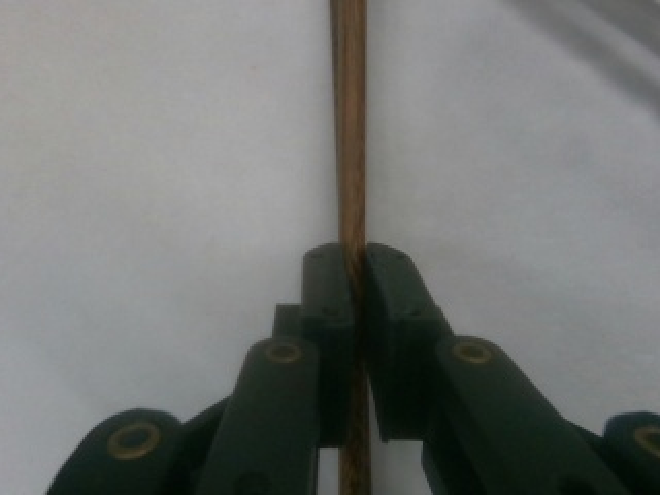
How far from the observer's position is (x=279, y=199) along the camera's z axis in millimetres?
130

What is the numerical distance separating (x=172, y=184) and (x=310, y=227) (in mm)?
44

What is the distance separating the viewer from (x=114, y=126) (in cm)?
13.5

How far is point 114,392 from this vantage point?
0.425 ft

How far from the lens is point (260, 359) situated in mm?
66

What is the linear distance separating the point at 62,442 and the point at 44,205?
72mm

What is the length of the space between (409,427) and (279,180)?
0.079m

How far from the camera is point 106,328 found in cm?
13.1

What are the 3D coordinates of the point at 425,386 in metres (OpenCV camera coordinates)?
(0.015, 0.022, 0.073)

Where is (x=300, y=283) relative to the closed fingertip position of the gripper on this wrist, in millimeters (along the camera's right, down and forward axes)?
(-13, 4, 15)

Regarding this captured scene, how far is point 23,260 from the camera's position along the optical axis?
13.4cm

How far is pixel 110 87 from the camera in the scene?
5.33 inches

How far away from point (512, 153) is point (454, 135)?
0.65 inches

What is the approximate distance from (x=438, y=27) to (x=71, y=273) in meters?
0.130

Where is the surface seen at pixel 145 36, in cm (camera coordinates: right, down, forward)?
(-5.7, -6.5, 13.6)

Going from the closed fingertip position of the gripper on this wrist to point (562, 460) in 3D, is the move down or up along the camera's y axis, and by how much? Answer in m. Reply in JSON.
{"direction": "down", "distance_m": 0.016}

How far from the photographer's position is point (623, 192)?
12.2 centimetres

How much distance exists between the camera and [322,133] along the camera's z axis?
13.0 centimetres

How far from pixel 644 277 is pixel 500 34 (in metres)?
0.077

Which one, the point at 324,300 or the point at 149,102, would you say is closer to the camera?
the point at 324,300

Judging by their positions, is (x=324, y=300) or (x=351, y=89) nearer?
(x=324, y=300)

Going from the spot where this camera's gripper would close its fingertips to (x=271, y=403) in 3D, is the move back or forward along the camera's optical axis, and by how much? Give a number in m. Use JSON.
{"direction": "back", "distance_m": 0.056}

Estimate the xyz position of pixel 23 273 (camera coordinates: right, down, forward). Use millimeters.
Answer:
(-95, 8, 134)

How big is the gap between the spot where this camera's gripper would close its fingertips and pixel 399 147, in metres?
0.041
